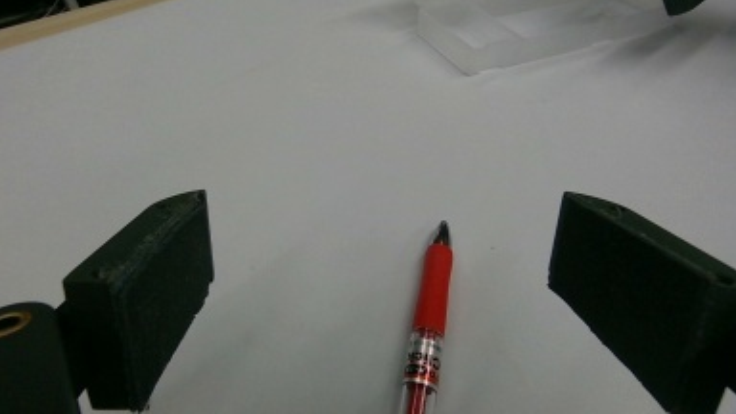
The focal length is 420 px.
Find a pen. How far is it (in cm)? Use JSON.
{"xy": [422, 367], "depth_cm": 14.4}
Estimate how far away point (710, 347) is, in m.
0.065
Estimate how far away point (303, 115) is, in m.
0.259
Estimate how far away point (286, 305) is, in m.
0.171
